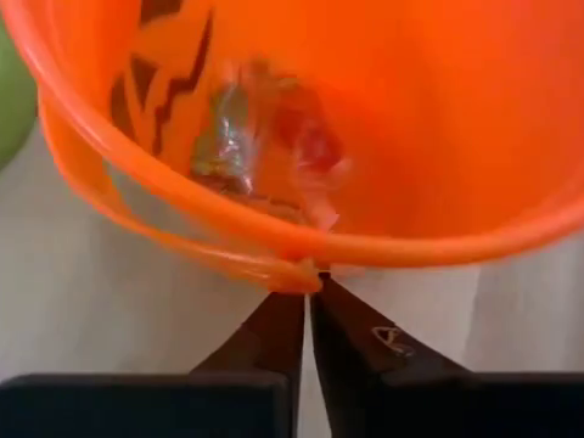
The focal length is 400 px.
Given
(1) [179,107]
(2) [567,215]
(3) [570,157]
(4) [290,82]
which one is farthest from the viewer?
(4) [290,82]

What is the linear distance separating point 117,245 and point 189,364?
59 millimetres

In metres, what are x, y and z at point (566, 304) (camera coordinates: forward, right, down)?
(0.188, 0.127, 0.040)

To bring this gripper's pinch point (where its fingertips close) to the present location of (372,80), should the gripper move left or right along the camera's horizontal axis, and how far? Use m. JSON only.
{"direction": "right", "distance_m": 0.030}

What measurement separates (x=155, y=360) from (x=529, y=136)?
0.154 meters

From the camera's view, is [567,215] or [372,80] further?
[372,80]

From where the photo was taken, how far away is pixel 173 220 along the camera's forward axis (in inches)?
6.65

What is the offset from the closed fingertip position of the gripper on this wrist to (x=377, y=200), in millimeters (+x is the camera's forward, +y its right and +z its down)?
(62, 32, -28)

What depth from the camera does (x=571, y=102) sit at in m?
0.116

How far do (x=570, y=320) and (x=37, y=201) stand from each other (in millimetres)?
246

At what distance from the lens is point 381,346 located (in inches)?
2.63

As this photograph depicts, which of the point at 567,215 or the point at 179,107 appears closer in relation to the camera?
the point at 567,215

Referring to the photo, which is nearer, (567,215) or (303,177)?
(567,215)

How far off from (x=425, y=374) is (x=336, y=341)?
21 mm

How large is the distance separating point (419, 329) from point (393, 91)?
0.102 m

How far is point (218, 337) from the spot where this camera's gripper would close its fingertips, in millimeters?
66

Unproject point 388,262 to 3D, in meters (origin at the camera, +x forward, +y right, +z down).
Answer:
(0.068, 0.016, 0.007)

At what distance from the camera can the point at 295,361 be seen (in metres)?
0.063

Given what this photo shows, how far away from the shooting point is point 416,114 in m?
0.164

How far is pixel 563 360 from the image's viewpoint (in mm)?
178

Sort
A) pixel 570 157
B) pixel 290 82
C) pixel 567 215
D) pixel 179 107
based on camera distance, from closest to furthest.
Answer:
1. pixel 567 215
2. pixel 570 157
3. pixel 179 107
4. pixel 290 82

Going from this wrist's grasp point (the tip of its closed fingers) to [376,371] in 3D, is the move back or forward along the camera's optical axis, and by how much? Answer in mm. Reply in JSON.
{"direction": "back", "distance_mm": 51}

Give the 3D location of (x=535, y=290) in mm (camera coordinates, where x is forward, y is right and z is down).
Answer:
(188, 113, 33)

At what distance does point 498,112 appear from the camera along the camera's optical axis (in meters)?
0.137

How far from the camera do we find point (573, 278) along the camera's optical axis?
19.3 centimetres

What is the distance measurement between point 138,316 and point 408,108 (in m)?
0.140

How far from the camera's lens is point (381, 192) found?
0.172 metres
